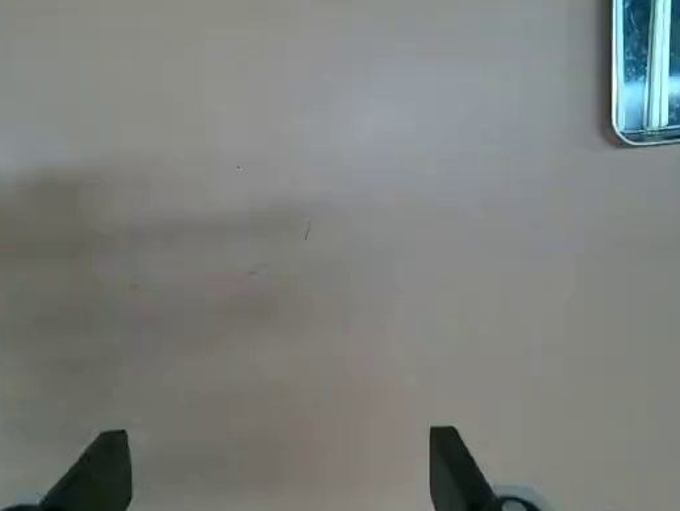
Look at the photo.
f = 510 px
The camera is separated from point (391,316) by 21.6 inches.
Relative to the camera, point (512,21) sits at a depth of 19.5 inches.
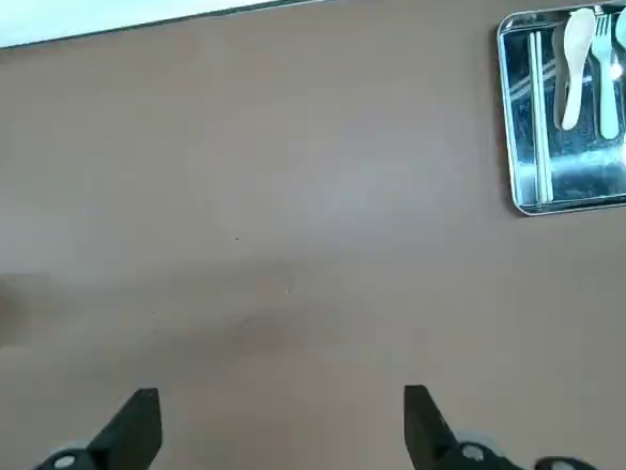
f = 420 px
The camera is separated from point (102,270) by 22.1 inches.
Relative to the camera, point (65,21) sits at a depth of 21.8 inches.
